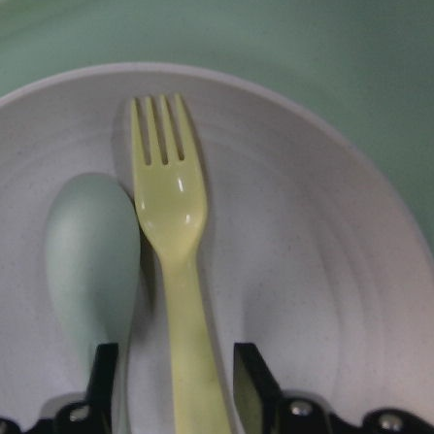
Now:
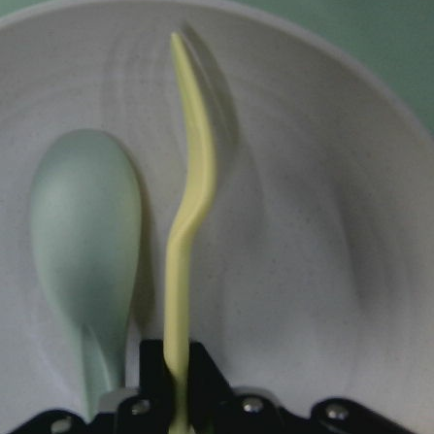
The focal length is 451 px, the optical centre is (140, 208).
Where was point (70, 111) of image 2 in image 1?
[80, 158]
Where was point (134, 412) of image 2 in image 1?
on the gripper
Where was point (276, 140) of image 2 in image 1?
[257, 179]
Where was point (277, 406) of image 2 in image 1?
on the gripper
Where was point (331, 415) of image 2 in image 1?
on the gripper
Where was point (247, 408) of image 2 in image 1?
on the gripper
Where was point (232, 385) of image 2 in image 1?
on the gripper
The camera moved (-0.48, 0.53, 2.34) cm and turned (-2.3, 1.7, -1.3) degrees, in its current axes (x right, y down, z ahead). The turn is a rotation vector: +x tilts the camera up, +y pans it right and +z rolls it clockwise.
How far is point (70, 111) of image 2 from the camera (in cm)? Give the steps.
In image 1: (80, 158)
Lens distortion: small
With the camera's turn undone = (80, 158) rotated by (2.3, -1.7, 1.3) degrees = (67, 138)
Disparity in y = 138 − 111 = 27 px
Pixels from centre = 138 − 208 = -70 px
Depth = (focal length × move down − pixels from centre × move ahead) / disparity = (451 × 0.53 − (-70) × 2.34) / 27 = (239.03 − (-163.8)) / 27 = 402.83 / 27 = 14.9 cm
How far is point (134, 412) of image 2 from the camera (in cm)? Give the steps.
In image 1: it moves with the camera, so can't triangulate
Depth by eye ≈ 11.2 cm
